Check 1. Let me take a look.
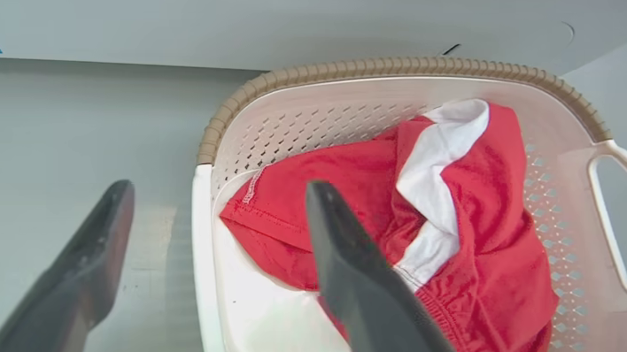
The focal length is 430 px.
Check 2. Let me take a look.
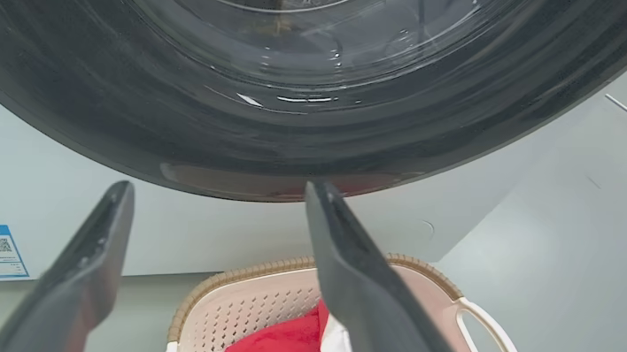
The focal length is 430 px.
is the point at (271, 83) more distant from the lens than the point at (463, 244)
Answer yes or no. No
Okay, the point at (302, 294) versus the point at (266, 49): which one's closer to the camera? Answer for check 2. The point at (266, 49)
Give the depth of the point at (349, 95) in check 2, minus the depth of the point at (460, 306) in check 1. 4.5 centimetres
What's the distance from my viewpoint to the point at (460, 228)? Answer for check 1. 30.0 centimetres
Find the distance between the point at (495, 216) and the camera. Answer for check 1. 31.8 centimetres
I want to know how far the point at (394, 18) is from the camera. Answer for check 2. 33.3 centimetres
